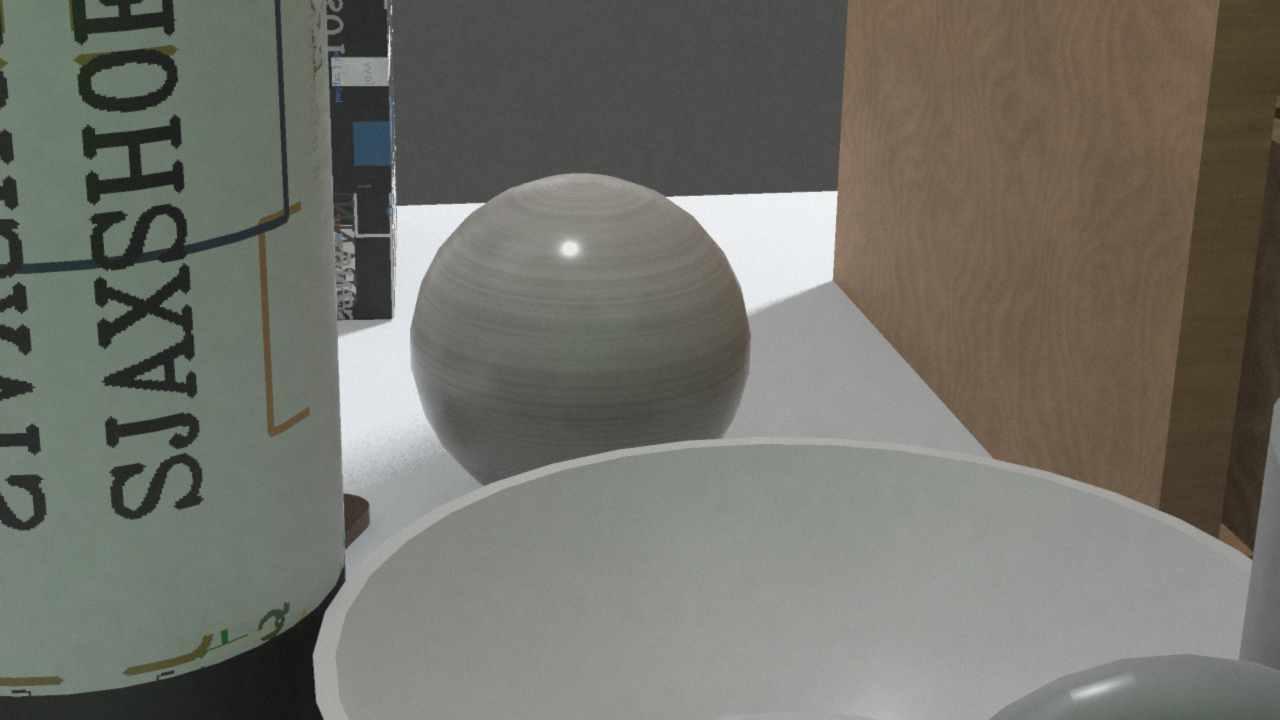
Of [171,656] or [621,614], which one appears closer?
[171,656]

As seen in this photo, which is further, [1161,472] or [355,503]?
[355,503]

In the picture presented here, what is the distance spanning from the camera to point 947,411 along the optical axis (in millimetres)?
470

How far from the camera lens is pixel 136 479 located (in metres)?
0.263

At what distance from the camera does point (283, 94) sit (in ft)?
0.868

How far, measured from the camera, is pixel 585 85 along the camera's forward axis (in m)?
3.666

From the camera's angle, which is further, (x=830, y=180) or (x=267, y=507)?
(x=830, y=180)

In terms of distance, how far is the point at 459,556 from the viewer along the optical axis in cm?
32.5

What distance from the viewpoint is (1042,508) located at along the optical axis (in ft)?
1.122

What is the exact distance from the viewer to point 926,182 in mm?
478

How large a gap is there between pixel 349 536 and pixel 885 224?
171 mm

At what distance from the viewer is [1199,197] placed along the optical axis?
1.143ft

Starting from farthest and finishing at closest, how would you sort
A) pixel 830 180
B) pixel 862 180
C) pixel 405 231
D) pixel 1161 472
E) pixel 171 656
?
pixel 830 180 → pixel 405 231 → pixel 862 180 → pixel 1161 472 → pixel 171 656

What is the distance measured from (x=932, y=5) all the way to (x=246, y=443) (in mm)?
244

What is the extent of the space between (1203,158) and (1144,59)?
0.027 meters

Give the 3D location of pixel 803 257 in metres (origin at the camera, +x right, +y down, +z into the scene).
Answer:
(0.045, -0.028, 0.571)

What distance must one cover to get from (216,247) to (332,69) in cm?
24.1

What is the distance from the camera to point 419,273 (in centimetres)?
55.2

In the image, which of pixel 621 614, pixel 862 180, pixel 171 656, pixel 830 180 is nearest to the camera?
pixel 171 656

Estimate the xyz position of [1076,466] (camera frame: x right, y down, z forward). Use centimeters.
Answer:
(8.4, 2.1, 40.3)

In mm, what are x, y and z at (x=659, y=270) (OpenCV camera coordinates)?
(4, -16, 385)

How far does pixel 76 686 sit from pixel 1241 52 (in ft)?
0.676

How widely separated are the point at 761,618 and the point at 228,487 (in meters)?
0.108
